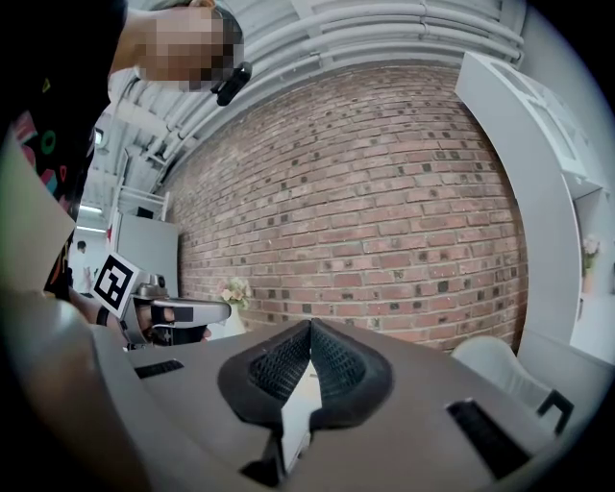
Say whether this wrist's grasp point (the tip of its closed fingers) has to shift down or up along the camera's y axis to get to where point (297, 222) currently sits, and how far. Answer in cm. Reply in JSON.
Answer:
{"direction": "up", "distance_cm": 16.5}

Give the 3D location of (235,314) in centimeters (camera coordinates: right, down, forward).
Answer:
(-34.4, 31.8, 59.7)

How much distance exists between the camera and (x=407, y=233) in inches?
19.31

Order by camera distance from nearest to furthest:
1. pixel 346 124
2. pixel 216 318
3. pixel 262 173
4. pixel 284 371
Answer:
pixel 284 371 → pixel 216 318 → pixel 346 124 → pixel 262 173

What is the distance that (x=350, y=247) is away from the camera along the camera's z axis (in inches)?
22.38

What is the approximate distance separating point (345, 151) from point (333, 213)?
324mm

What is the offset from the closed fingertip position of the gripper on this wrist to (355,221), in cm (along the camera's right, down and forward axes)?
(19.1, -15.4, 46.4)

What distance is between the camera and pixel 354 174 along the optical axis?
58.9cm

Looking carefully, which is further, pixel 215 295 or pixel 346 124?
pixel 215 295

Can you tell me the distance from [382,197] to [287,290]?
0.58 meters

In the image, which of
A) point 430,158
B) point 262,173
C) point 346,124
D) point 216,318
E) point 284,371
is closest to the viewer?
point 284,371

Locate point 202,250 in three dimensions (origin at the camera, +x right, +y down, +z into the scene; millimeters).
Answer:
(-822, 30, 962)

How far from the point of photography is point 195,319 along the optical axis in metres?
0.15

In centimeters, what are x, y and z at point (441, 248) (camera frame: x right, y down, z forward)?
(49.6, 0.7, 43.6)

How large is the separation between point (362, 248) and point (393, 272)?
0.15 m

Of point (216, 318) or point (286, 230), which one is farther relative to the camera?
point (286, 230)

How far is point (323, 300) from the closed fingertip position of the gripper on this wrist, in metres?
0.52

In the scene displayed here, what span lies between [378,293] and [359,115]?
0.89m

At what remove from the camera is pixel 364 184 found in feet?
1.86

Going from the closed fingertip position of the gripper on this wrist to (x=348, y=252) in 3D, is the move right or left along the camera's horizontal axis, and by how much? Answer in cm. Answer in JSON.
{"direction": "right", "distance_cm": 16.1}

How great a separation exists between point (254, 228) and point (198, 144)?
1.70 metres

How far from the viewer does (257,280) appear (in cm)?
72.7

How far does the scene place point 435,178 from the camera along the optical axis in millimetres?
457

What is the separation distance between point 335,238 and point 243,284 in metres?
0.46

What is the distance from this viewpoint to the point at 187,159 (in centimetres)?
139.0

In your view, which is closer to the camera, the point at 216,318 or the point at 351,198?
the point at 216,318

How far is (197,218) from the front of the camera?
3.425ft
